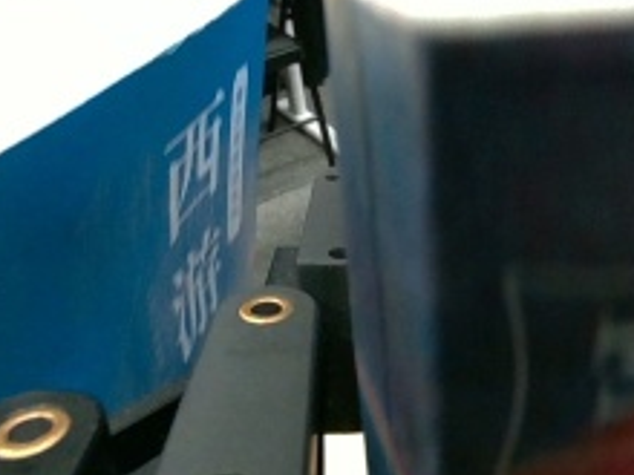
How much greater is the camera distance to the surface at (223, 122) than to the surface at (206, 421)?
7.0 cm
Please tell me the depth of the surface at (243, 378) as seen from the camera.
6.8 cm
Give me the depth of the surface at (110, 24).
12.8 cm
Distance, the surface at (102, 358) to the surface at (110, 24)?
6.5 cm
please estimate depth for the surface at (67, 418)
6.4 cm
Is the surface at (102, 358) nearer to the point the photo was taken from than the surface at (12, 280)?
No
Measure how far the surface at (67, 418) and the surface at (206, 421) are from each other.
1.4 cm
